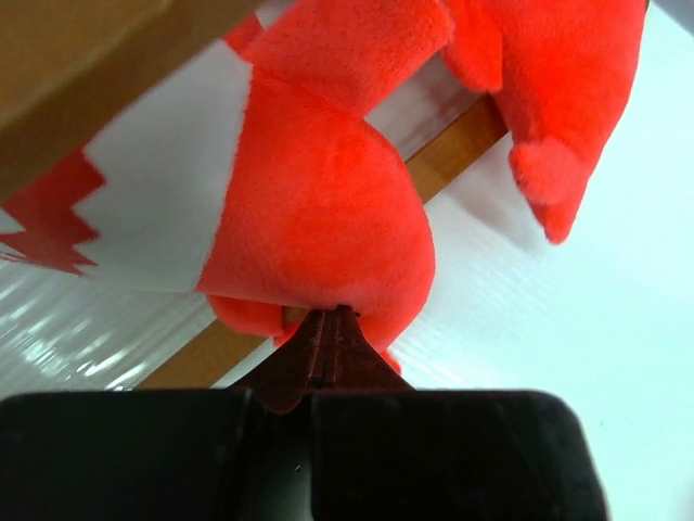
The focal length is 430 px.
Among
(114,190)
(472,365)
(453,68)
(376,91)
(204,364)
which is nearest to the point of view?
(114,190)

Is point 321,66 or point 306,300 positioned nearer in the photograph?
point 321,66

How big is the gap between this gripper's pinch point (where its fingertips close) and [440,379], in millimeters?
88

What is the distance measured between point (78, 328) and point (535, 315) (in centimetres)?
21.4

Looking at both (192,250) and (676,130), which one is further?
(676,130)

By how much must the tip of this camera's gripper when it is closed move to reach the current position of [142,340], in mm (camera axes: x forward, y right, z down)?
(33, -84, 16)

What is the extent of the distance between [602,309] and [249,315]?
18.2 centimetres

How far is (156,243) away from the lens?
9.9cm

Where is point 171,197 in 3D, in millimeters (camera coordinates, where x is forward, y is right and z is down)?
(93, -39, -15)

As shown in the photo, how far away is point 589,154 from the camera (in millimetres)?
153

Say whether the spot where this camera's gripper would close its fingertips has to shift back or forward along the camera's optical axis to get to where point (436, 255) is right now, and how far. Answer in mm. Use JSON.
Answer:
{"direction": "forward", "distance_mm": 62}

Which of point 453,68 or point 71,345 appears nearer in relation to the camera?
point 453,68

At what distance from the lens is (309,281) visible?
0.117m

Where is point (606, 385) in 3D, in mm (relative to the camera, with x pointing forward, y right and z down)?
(220, 134, 62)

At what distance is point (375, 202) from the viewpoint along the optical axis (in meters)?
0.117

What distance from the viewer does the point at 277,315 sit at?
5.99 inches

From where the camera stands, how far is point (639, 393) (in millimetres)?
222

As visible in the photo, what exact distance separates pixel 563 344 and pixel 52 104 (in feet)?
0.758

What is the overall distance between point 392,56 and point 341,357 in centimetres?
7.4

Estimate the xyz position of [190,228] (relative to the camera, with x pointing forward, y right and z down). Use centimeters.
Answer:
(9.9, -3.7, -0.9)

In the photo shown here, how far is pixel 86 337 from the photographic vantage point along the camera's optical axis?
0.589 feet

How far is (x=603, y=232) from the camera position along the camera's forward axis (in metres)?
0.222

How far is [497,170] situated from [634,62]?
0.074 metres

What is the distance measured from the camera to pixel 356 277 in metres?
0.123

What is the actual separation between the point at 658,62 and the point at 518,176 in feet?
0.527

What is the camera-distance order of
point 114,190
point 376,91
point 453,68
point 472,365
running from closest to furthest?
point 114,190 → point 376,91 → point 453,68 → point 472,365

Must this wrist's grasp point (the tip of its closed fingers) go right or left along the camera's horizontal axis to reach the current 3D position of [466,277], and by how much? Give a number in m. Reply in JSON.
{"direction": "right", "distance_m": 0.064}
